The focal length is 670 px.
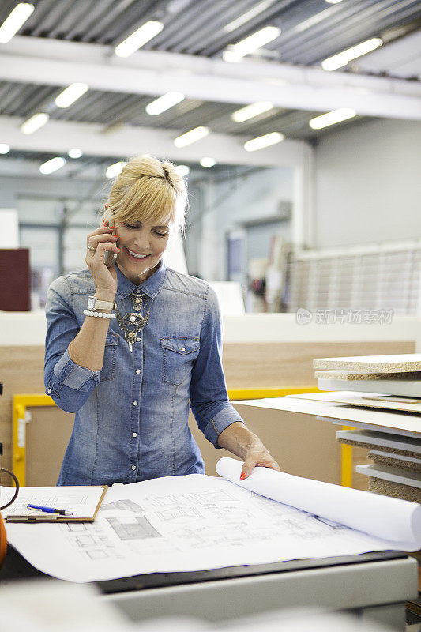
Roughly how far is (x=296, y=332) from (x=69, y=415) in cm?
101

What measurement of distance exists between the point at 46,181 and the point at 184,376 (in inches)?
522

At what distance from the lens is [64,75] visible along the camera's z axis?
693cm

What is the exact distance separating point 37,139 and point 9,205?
397cm

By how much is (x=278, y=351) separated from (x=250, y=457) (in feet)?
5.09

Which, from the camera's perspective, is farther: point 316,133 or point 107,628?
point 316,133

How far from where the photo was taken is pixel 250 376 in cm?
273

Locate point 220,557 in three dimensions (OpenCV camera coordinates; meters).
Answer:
(0.01, 0.29, 0.80)

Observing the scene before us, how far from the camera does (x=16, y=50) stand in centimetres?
679

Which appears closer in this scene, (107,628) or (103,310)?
(107,628)

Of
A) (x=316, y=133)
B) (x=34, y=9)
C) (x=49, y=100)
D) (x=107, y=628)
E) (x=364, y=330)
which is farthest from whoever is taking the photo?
(x=316, y=133)

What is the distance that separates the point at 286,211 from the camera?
39.3 ft

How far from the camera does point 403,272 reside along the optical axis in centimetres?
882

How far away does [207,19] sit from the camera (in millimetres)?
6551

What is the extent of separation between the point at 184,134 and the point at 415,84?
3.89m

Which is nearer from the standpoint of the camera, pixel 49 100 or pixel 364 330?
pixel 364 330

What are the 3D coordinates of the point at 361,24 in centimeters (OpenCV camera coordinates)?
(152, -292, 668)

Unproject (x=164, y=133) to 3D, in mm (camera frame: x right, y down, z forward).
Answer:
(-752, -2988, 10914)

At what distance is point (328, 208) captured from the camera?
36.8ft

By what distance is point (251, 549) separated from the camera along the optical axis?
2.71ft

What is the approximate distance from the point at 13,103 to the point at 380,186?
5488 mm

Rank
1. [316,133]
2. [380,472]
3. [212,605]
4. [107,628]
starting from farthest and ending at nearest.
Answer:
1. [316,133]
2. [380,472]
3. [212,605]
4. [107,628]

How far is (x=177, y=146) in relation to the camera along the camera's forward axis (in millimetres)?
11047
